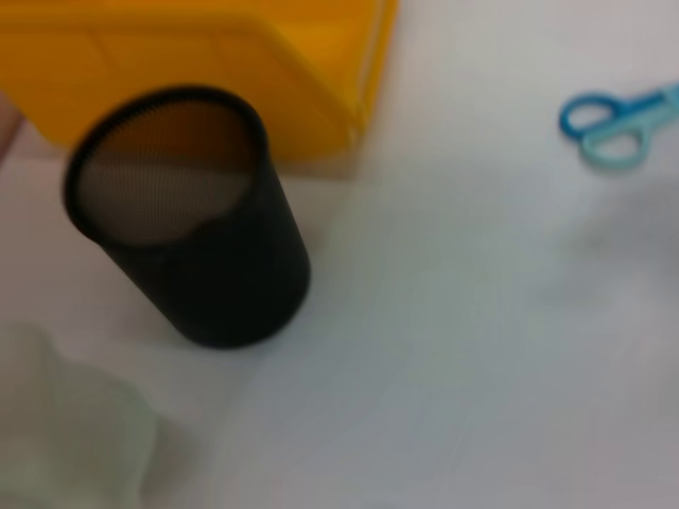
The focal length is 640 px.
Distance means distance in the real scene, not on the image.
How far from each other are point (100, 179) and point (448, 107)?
0.204 meters

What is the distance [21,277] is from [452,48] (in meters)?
0.291

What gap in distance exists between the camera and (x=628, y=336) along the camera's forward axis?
29.3cm

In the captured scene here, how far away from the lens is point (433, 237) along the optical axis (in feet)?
1.106

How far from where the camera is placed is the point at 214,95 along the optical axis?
27.7 cm

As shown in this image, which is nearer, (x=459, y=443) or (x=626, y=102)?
(x=459, y=443)

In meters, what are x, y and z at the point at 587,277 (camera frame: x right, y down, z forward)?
(0.121, 0.009, 0.311)

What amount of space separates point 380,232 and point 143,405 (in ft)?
0.488

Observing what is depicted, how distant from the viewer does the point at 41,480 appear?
0.301 m

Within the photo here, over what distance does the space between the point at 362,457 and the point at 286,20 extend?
0.290 metres

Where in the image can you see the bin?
(202, 53)

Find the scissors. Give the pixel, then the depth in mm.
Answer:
(621,125), 348 mm

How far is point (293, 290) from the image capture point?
1.028 ft

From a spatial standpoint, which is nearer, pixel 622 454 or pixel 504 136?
pixel 622 454

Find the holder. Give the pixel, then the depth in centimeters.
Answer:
(196,217), 35.1 centimeters

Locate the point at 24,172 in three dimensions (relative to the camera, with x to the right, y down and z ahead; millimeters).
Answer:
(-195, -54, 415)

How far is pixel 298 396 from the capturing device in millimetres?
305

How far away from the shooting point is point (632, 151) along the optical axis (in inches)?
13.54

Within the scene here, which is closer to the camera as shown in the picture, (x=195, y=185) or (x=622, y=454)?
(x=622, y=454)

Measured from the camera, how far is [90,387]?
27.4 cm
